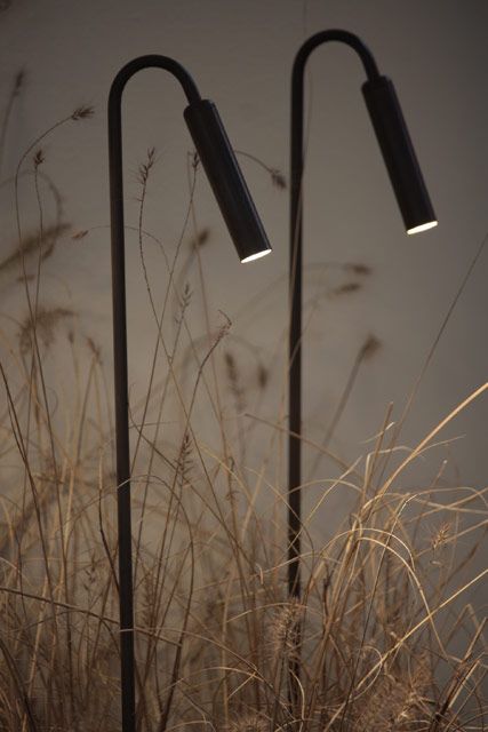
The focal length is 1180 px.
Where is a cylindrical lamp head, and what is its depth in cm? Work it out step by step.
Location: (226, 180)
Edges: (196, 102), (257, 257)
Apparent size = sqrt((257 - 196)^2 + (257 - 102)^2) = 167 px
Actual size: about 17.2 cm
Distance from the camera = focal length * actual size / apparent size = 1180 * 17.2 / 167 = 121.5 cm
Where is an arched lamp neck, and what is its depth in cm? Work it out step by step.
Location: (153, 64)
Edges: (114, 78), (190, 76)
Apparent size = sqrt((190 - 114)^2 + (78 - 76)^2) = 76 px
Actual size: about 8.3 cm
Distance from the camera = focal length * actual size / apparent size = 1180 * 8.3 / 76 = 128.9 cm
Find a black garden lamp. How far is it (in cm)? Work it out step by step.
Location: (407, 204)
Edges: (288, 588), (370, 53)
Apparent size = sqrt((370 - 288)^2 + (588 - 53)^2) = 541 px
Actual size: about 59.0 cm
Distance from the camera = focal length * actual size / apparent size = 1180 * 59.0 / 541 = 128.7 cm
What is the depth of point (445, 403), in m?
1.755
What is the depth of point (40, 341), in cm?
169.3
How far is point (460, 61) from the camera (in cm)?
170.3
